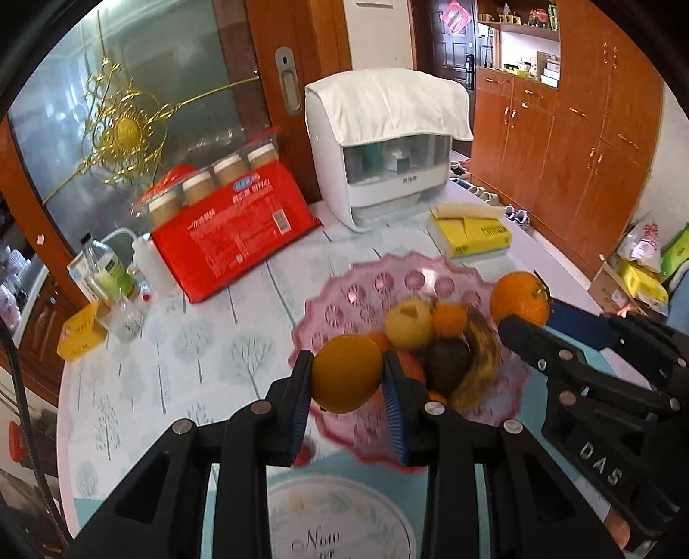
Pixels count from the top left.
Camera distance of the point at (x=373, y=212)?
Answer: 49.3cm
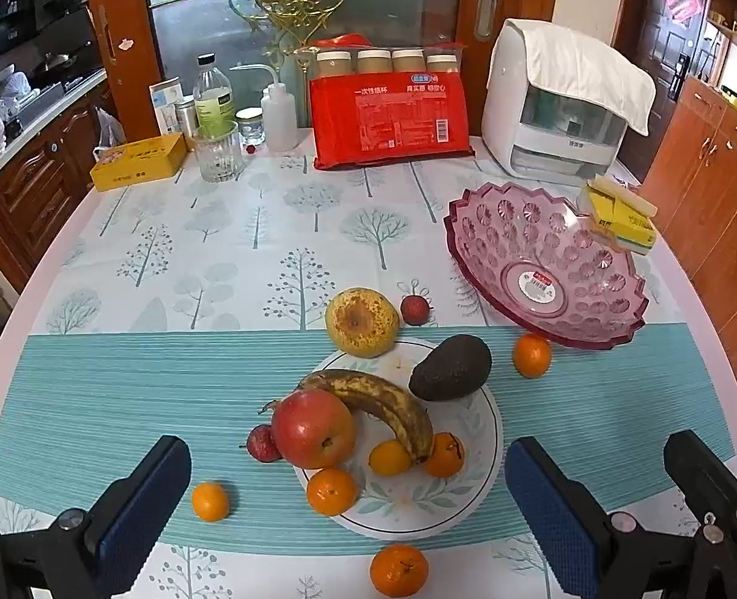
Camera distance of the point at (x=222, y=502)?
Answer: 25.8cm
